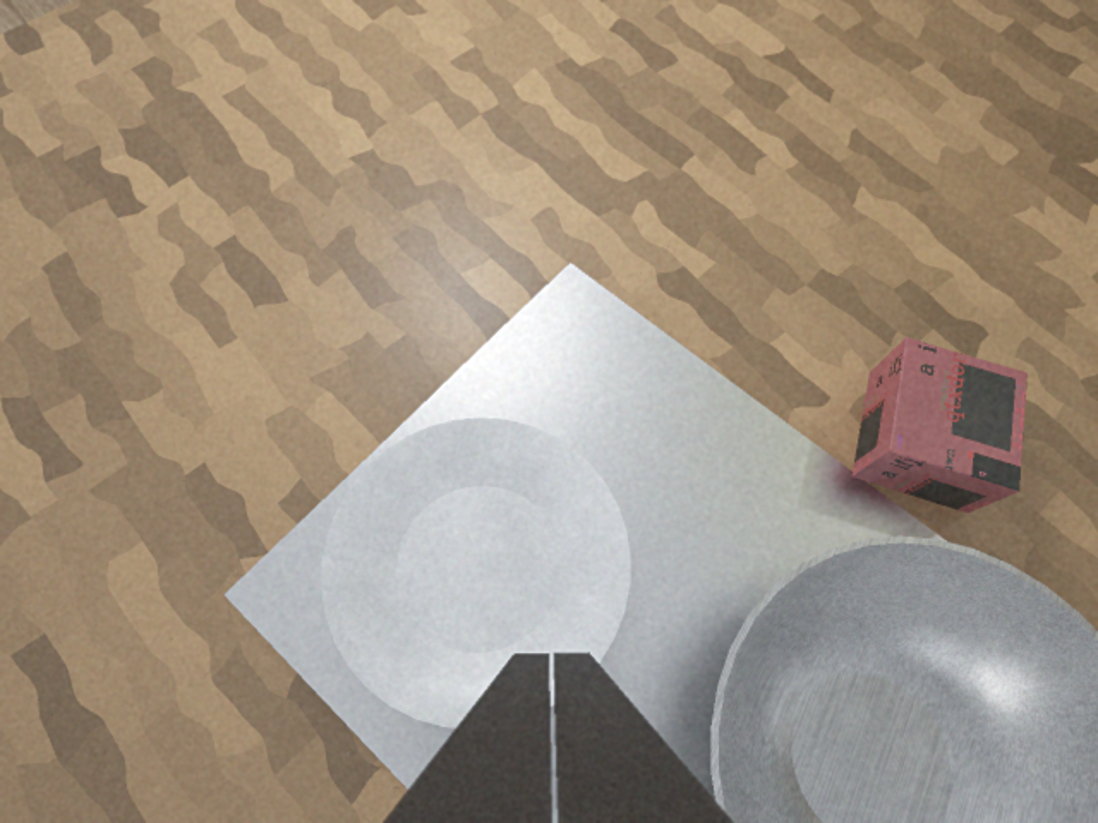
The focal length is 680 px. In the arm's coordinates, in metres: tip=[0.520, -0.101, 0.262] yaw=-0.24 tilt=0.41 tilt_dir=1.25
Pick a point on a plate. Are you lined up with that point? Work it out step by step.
Plate: pixel (470, 563)
Spot straight below the gripper: (538, 687)
Error right in the image ≈ -0.035 m
Error up in the image ≈ 0.062 m
Image right, in the arm's axes = (cos(yaw), sin(yaw)) = (cos(-0.24), sin(-0.24)) = (0.971, -0.238)
Image up, in the arm's axes = (-sin(yaw), cos(yaw)) = (0.238, 0.971)
Move = error right × image right + error up × image up = -0.035 × (0.971, -0.238) + 0.062 × (0.238, 0.971) = (-0.019, 0.069) m
New position = tip + move = (0.520, -0.101) + (-0.019, 0.069) = (0.501, -0.032) m
Length of the move = √((-0.019)² + 0.069²) = 0.072 m
Lined up (within 0.02 m)? 0.072 ≥ 0.02, so no
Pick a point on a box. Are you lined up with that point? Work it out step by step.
Box: pixel (942, 427)
Spot straight below the gripper: (538, 687)
Error right in the image ≈ 0.208 m
Error up in the image ≈ 0.118 m
Image right, in the arm's axes = (cos(yaw), sin(yaw)) = (cos(-0.24), sin(-0.24)) = (0.971, -0.238)
Image up, in the arm's axes = (-sin(yaw), cos(yaw)) = (0.238, 0.971)
Move = error right × image right + error up × image up = 0.208 × (0.971, -0.238) + 0.118 × (0.238, 0.971) = (0.230, 0.065) m
New position = tip + move = (0.520, -0.101) + (0.230, 0.065) = (0.750, -0.036) m
Length of the move = √(0.230² + 0.065²) = 0.239 m
Lined up (within 0.02 m)? 0.239 ≥ 0.02, so no
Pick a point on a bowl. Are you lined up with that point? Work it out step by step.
Bowl: pixel (908, 695)
Spot straight below the gripper: (538, 687)
Error right in the image ≈ 0.182 m
Error up in the image ≈ -0.007 m
Image right, in the arm's axes = (cos(yaw), sin(yaw)) = (cos(-0.24), sin(-0.24)) = (0.971, -0.238)
Image up, in the arm's axes = (-sin(yaw), cos(yaw)) = (0.238, 0.971)
Move = error right × image right + error up × image up = 0.182 × (0.971, -0.238) + (-0.007) × (0.238, 0.971) = (0.175, -0.050) m
New position = tip + move = (0.520, -0.101) + (0.175, -0.050) = (0.695, -0.151) m
Length of the move = √(0.175² + (-0.050)²) = 0.182 m
Lined up (within 0.02 m)? 0.182 ≥ 0.02, so no
